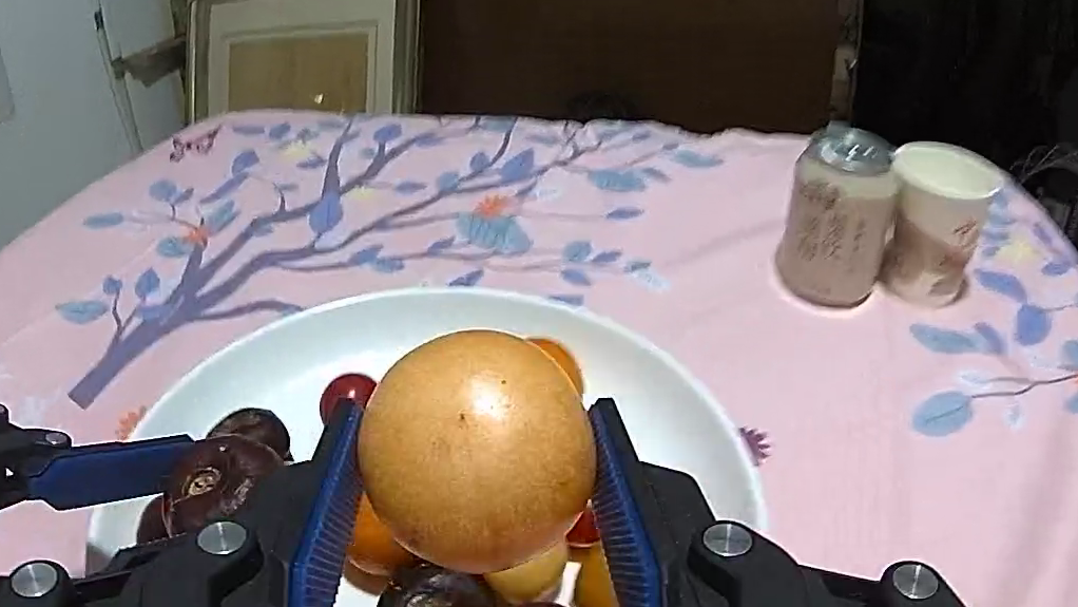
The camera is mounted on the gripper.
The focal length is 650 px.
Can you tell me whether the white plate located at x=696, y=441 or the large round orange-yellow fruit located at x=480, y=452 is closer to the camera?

the large round orange-yellow fruit

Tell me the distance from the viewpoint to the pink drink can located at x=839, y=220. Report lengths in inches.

~12.6 in

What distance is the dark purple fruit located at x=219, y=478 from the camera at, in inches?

~6.8 in

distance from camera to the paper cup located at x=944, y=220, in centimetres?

~30.0 cm

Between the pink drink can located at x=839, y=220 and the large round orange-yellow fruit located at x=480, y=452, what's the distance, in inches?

~11.8 in

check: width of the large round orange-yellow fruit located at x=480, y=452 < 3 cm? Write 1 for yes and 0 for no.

0

